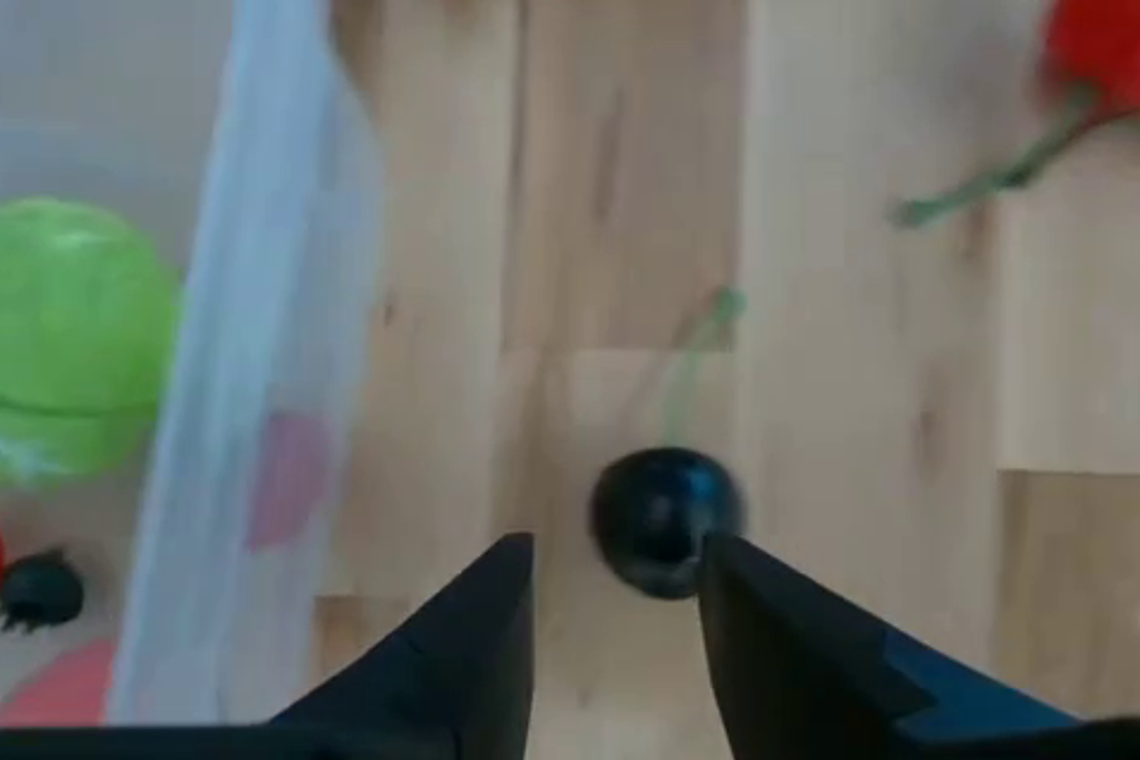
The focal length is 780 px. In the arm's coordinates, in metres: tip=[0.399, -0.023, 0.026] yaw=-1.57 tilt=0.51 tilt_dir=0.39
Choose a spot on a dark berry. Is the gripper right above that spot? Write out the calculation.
Dark berry: pixel (660, 519)
Spot straight below the gripper: (634, 559)
Offset right in the picture ≈ 0.005 m
Offset up in the picture ≈ 0.006 m
Picture right, in the arm's axes = (cos(yaw), sin(yaw)) = (cos(-1.57), sin(-1.57)) = (0.001, -1.000)
Picture up, in the arm's axes = (-sin(yaw), cos(yaw)) = (1.000, 0.001)
Move = offset right × picture right + offset up × picture up = 0.005 × (0.001, -1.000) + 0.006 × (1.000, 0.001) = (0.006, -0.005) m
Target = tip + move = (0.399, -0.023) + (0.006, -0.005) = (0.405, -0.028) m
Length of the move = √(0.006² + (-0.005)²) = 0.008 m
Lined up (within 0.02 m)? 0.008 < 0.02, so yes
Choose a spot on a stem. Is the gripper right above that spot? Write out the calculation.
Stem: pixel (1031, 161)
Spot straight below the gripper: (634, 559)
Offset right in the picture ≈ 0.067 m
Offset up in the picture ≈ 0.067 m
Picture right, in the arm's axes = (cos(yaw), sin(yaw)) = (cos(-1.57), sin(-1.57)) = (0.001, -1.000)
Picture up, in the arm's axes = (-sin(yaw), cos(yaw)) = (1.000, 0.001)
Move = offset right × picture right + offset up × picture up = 0.067 × (0.001, -1.000) + 0.067 × (1.000, 0.001) = (0.067, -0.067) m
Target = tip + move = (0.399, -0.023) + (0.067, -0.067) = (0.466, -0.090) m
Length of the move = √(0.067² + (-0.067)²) = 0.095 m
Lined up (within 0.02 m)? 0.095 ≥ 0.02, so no
